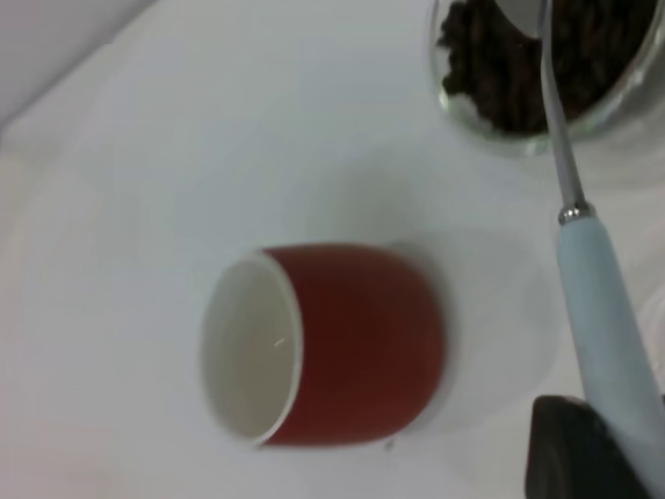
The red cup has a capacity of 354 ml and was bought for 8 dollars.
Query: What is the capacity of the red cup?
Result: The red cup has a capacity of 354 ml.
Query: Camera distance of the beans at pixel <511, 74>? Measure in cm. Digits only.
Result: 22.5
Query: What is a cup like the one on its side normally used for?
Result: It is normally used for holding drinks.
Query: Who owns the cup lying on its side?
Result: Can't tell from the photo.
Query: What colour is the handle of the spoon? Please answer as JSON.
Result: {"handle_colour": "light blue"}
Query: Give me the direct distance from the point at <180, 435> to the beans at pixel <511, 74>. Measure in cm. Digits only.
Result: 36.4
